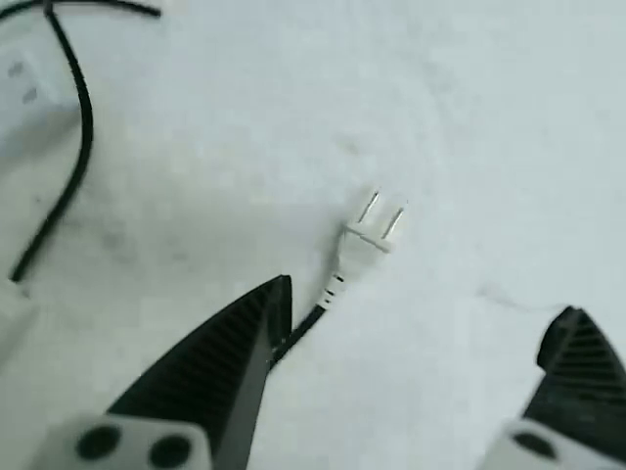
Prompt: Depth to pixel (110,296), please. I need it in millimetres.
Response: About 201 millimeters.

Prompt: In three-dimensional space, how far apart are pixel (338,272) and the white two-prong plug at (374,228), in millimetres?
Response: About 25 millimeters.

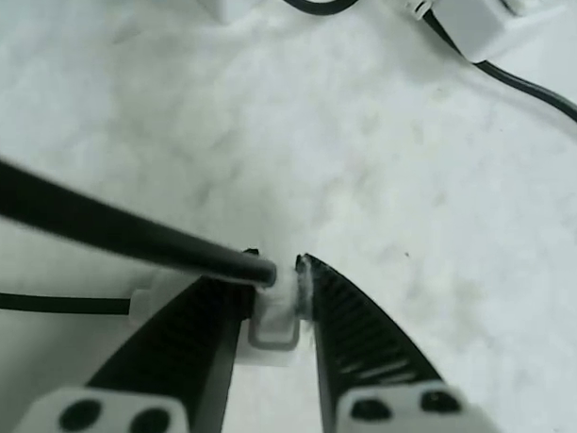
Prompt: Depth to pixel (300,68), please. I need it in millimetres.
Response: About 161 millimeters.

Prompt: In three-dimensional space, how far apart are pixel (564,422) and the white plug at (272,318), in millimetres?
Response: About 118 millimeters.

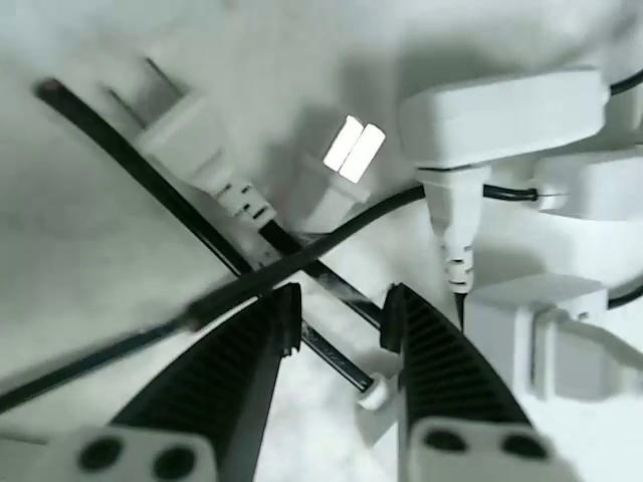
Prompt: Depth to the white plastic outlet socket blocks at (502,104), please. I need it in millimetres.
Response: About 118 millimeters.

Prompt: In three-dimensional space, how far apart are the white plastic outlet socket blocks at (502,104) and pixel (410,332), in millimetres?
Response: About 64 millimeters.

